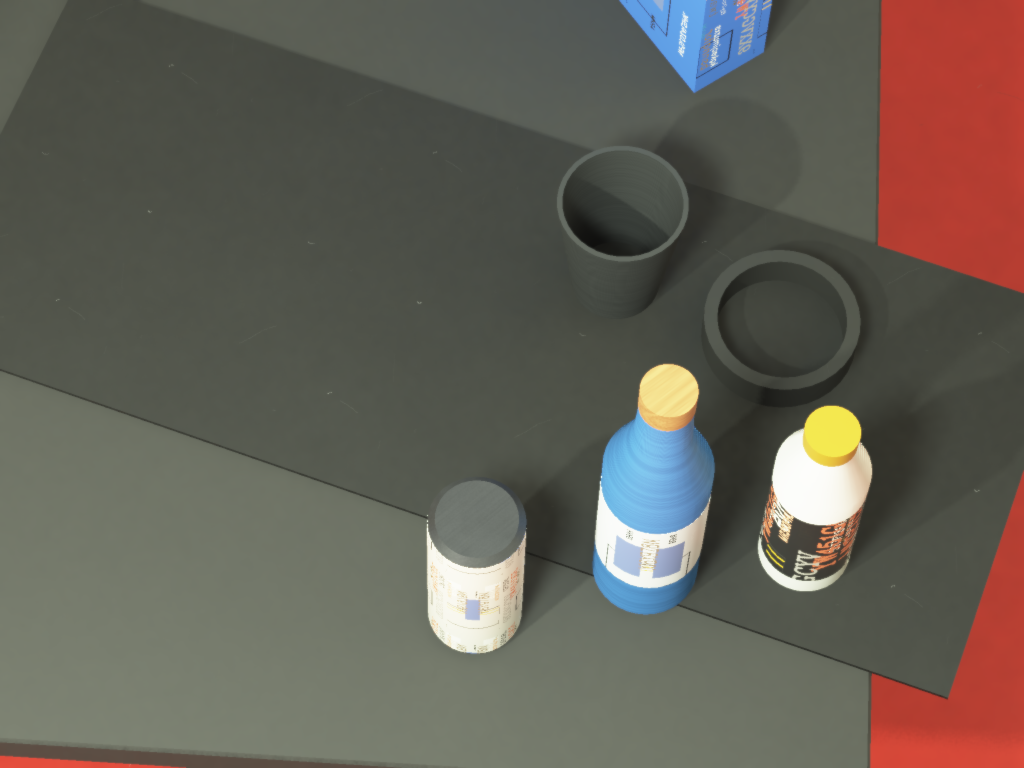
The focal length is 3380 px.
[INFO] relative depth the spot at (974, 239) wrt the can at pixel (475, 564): 0.94m
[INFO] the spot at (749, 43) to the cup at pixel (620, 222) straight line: 0.15m
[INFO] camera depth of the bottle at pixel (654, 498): 1.78m
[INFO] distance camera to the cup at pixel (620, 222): 2.00m
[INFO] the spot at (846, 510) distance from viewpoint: 1.83m
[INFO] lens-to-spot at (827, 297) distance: 2.00m
